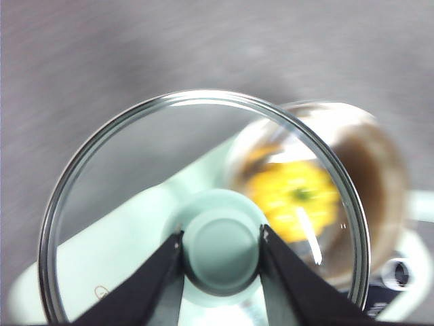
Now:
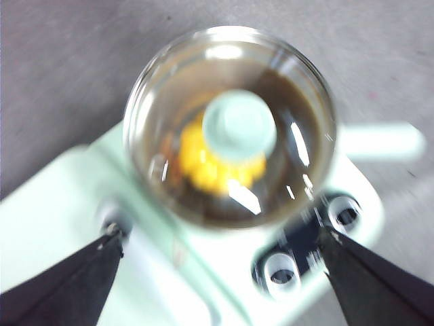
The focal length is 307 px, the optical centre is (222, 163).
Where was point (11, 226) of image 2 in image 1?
[91, 255]
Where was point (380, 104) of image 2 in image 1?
[425, 168]
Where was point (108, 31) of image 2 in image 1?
[180, 78]
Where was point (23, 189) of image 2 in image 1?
[107, 220]
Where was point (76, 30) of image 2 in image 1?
[151, 75]
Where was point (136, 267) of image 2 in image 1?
[209, 309]
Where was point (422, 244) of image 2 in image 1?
out of view
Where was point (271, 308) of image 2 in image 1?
out of view
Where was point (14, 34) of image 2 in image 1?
[93, 72]
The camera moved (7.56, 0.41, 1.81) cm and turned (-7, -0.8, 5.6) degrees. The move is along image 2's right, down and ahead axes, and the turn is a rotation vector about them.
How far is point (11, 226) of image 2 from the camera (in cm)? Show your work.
Match in image 1: (91, 255)
Lens distortion: small
Without the rotation = (91, 255) rotated by (7, 0.8, -5.6) degrees = (107, 227)
Shift in x = 107 - 11 = 96 px
Pixels from centre = 107 - 222 = -115 px
Depth = (focal length · move right - pixels from centre · move ahead) / shift = (307 · 7.56 - (-115) · 1.81) / 96 = (2320.92 - (-208.15)) / 96 = 2529.07 / 96 = 26.3 cm
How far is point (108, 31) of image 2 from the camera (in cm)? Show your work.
Match in image 1: (180, 78)
Lens distortion: small
Without the rotation = (180, 78) rotated by (7, 0.8, -5.6) degrees = (172, 41)
Shift in x = 172 - 108 = 64 px
Pixels from centre = 172 - 222 = -50 px
Depth = (focal length · move right - pixels from centre · move ahead) / shift = (307 · 7.56 - (-50) · 1.81) / 64 = (2320.92 - (-90.5)) / 64 = 2411.42 / 64 = 37.7 cm
